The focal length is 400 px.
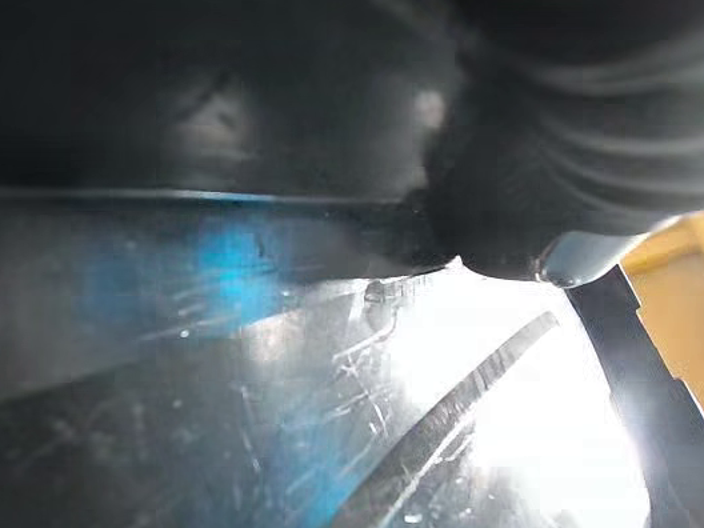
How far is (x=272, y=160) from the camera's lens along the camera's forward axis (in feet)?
0.214

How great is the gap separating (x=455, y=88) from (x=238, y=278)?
5.4cm

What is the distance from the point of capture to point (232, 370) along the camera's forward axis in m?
0.060

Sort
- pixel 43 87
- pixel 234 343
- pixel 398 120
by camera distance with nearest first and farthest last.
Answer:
pixel 43 87, pixel 234 343, pixel 398 120

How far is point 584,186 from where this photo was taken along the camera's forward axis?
3.03 inches

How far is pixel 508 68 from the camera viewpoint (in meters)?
0.068

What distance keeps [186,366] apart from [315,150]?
43 mm

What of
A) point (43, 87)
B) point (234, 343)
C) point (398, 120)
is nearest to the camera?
point (43, 87)

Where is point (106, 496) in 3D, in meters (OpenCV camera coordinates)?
(-0.029, 0.027, 0.044)

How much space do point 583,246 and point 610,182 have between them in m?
0.016

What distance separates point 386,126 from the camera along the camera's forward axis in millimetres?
88

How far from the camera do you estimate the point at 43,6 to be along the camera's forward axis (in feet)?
0.120

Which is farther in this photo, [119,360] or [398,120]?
[398,120]

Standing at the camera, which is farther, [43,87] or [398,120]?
[398,120]

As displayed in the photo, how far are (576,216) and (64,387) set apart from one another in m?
0.090

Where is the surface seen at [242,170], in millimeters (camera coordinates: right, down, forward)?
(-17, -15, 63)

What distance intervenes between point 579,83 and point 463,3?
2.0cm

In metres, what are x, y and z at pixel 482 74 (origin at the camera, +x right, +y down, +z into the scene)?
(0.022, -0.033, 0.072)

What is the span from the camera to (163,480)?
49 mm

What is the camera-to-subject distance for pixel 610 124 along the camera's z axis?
0.063m

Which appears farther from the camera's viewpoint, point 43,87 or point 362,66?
point 362,66

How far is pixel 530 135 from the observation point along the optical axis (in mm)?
81

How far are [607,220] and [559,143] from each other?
18mm
